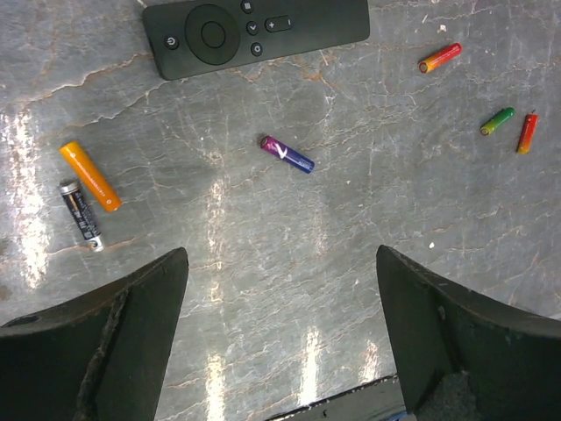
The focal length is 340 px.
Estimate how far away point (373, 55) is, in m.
0.265
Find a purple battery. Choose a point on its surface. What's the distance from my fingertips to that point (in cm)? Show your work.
Where the fingertips would meet: at (280, 256), depth ≈ 14.9 cm
Purple battery: at (287, 154), depth ≈ 24.2 cm
Ahead = object depth - fingertip depth = 24.2 - 14.9 = 9.3 cm
Right of the fingertips ≈ 0.3 cm
Down from the fingertips ≈ -5.9 cm
Total distance = √(ahead² + right² + down²) = √(9.3² + 0.3² + (-5.9)²) = 11.0 cm
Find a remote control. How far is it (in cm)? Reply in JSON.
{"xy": [254, 35], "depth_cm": 20.8}
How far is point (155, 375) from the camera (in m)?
0.113
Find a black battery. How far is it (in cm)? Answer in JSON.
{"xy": [81, 214], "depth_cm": 19.2}
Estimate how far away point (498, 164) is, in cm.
37.4
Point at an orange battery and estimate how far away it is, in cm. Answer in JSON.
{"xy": [89, 175], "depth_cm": 18.9}
